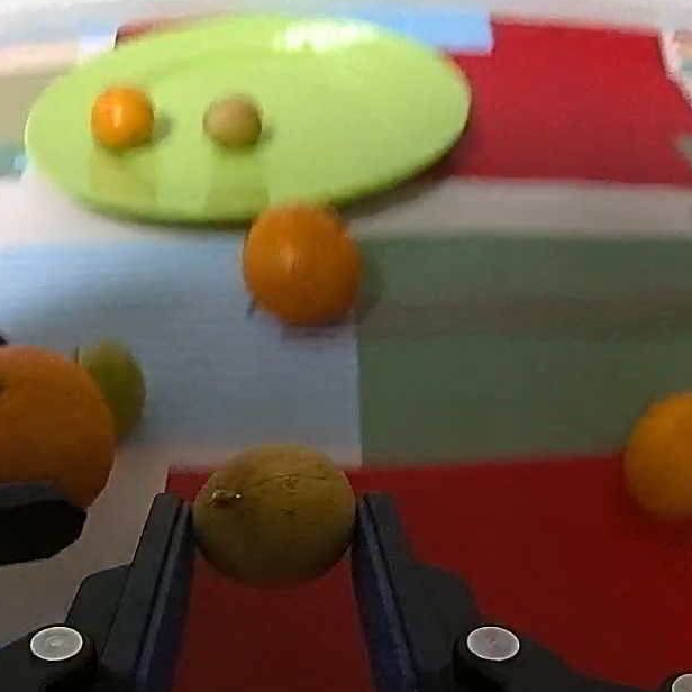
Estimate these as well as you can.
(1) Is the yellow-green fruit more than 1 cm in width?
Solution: Yes
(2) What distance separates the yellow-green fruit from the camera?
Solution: Approximately 10.5 cm
